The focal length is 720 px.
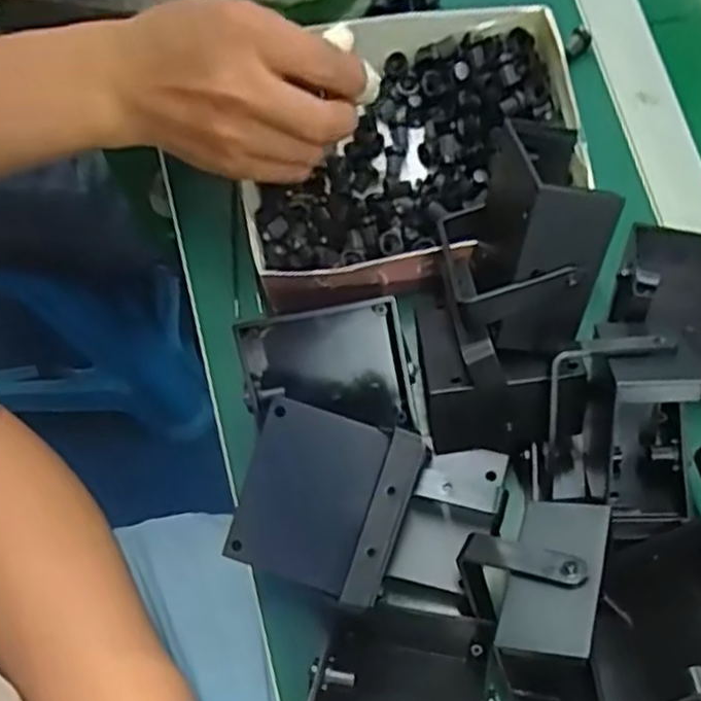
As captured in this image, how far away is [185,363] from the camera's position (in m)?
1.10

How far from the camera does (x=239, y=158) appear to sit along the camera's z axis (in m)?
0.42

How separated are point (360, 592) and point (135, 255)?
1.919 ft

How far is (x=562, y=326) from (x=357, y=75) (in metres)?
0.17

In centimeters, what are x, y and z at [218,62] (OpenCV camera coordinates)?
(-5.9, -13.0, 39.7)

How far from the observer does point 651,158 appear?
20.13 inches

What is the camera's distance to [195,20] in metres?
0.40

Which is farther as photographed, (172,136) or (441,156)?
(441,156)

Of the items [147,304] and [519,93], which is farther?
[147,304]

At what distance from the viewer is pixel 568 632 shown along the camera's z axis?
0.892ft

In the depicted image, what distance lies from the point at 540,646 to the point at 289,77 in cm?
29.8

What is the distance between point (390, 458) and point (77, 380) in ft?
2.86

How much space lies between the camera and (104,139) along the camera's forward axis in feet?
1.44

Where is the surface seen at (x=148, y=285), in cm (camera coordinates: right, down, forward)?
(-25.1, -6.7, 99.8)

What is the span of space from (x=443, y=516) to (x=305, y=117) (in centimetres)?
21.7

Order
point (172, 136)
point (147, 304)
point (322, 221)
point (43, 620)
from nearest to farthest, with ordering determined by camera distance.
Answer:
point (43, 620)
point (172, 136)
point (322, 221)
point (147, 304)

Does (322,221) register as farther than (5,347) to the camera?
No

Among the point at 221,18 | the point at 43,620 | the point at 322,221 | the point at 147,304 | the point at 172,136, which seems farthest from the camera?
the point at 147,304

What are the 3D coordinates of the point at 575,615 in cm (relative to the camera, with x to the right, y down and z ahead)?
(9.5, 11.1, 27.8)

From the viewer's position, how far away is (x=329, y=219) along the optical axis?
0.48 metres

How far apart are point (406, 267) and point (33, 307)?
2.367 ft

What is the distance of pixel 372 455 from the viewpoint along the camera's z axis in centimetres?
33.4

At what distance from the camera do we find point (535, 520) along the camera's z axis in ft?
1.05
